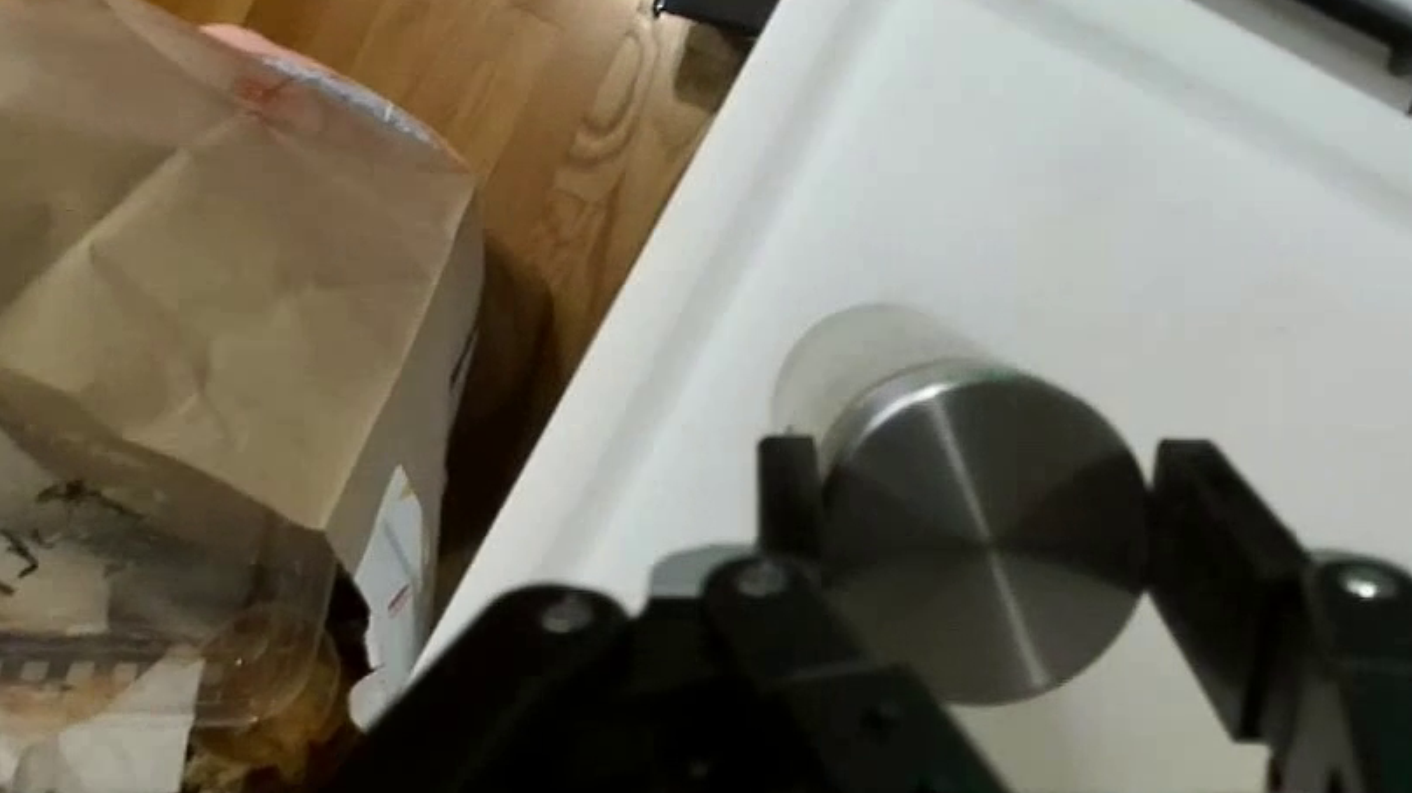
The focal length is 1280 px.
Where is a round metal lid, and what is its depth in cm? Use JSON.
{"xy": [993, 542], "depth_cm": 16.4}
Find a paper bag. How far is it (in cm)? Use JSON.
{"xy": [196, 280], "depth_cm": 43.6}
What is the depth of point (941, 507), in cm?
16.4
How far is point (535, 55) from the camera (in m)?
1.225
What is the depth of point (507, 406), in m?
1.207
